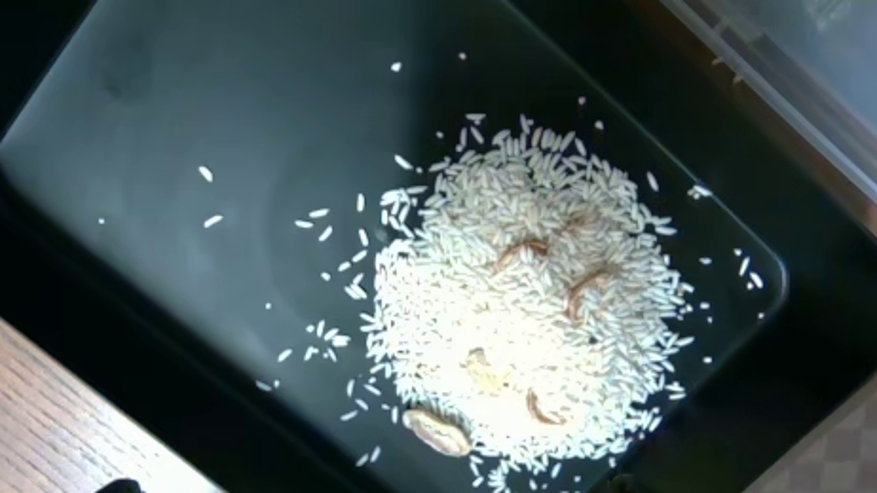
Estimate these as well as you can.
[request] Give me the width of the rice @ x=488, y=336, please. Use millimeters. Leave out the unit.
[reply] 104
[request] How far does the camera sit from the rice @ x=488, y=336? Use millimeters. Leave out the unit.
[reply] 217
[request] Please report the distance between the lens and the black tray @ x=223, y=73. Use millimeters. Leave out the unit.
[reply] 207
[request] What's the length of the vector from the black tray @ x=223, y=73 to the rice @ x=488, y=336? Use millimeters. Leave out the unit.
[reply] 128
